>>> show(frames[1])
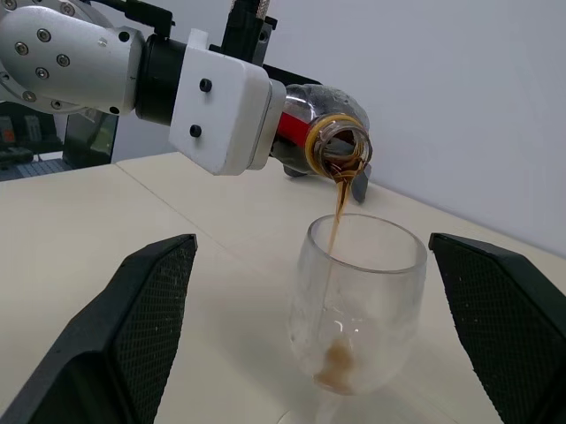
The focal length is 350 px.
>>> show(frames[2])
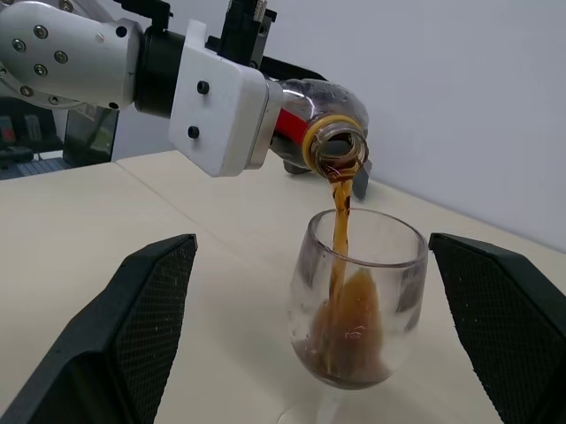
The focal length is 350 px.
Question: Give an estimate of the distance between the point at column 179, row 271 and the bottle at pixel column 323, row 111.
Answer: About 105 mm

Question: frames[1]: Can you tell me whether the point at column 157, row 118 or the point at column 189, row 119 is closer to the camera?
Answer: The point at column 189, row 119

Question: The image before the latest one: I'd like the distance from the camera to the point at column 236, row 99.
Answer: About 140 mm

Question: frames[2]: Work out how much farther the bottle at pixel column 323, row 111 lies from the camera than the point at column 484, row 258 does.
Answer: About 83 mm

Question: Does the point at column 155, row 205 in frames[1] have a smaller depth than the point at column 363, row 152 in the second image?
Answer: No

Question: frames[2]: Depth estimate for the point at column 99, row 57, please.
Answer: About 173 mm

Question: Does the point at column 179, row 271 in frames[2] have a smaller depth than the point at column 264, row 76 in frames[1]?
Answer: Yes

